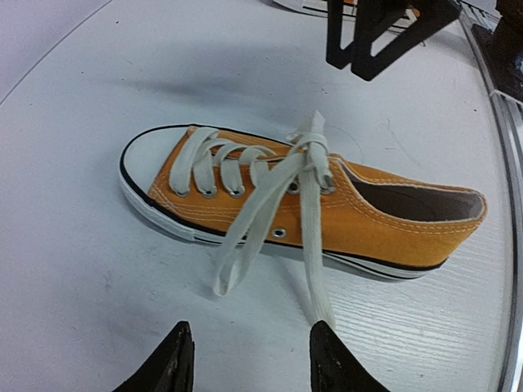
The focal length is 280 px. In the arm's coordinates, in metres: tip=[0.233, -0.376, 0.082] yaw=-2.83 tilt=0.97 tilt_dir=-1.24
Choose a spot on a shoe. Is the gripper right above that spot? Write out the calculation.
Shoe: pixel (384, 216)
Where the gripper would land: (260, 334)
Error right in the picture ≈ 0.070 m
Error up in the picture ≈ 0.056 m
Picture right, in the arm's axes = (cos(yaw), sin(yaw)) = (cos(-2.83), sin(-2.83)) = (-0.952, -0.307)
Picture up, in the arm's axes = (-sin(yaw), cos(yaw)) = (0.307, -0.952)
Move = error right × picture right + error up × picture up = 0.070 × (-0.952, -0.307) + 0.056 × (0.307, -0.952) = (-0.049, -0.075) m
New position = tip + move = (0.233, -0.376) + (-0.049, -0.075) = (0.184, -0.451) m
Distance to move = √((-0.049)² + (-0.075)²) = 0.090 m
Lined up (within 0.02 m)? 0.090 ≥ 0.02, so no
